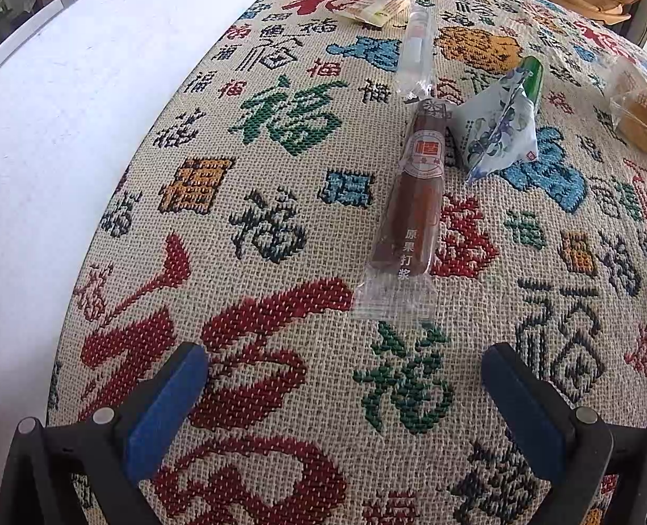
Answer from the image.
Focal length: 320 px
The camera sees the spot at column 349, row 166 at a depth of 5.7 inches.
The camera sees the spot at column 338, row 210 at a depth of 5.3 inches.
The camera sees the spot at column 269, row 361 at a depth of 4.3 inches.
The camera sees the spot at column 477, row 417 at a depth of 3.8 inches.
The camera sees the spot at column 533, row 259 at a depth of 4.7 inches.
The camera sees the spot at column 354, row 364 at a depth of 4.2 inches.
